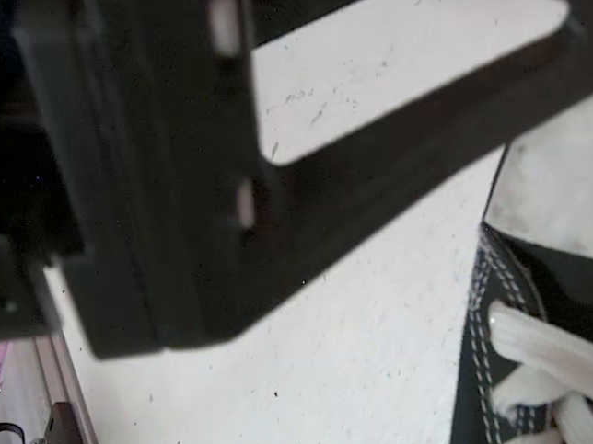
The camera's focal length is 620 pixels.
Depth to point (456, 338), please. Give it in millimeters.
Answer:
188 millimeters.
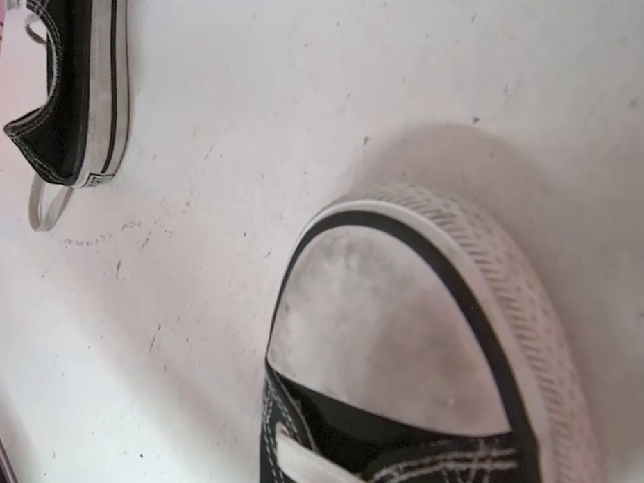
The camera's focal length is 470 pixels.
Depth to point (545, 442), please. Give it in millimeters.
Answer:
110 millimeters.
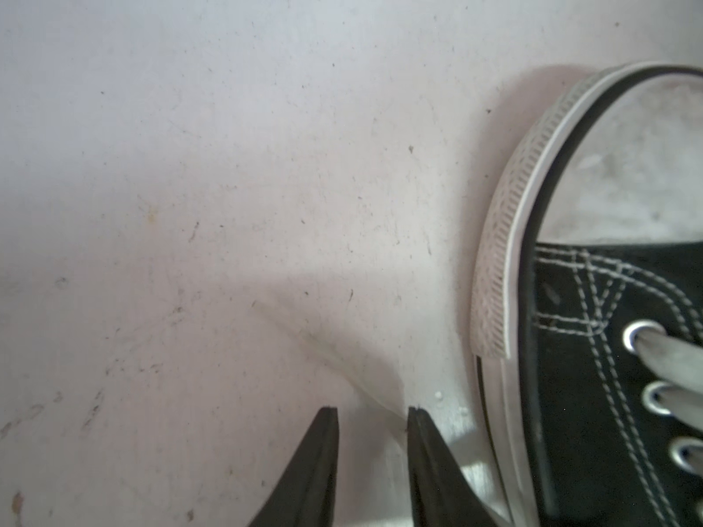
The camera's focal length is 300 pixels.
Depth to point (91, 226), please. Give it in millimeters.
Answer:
113 millimeters.
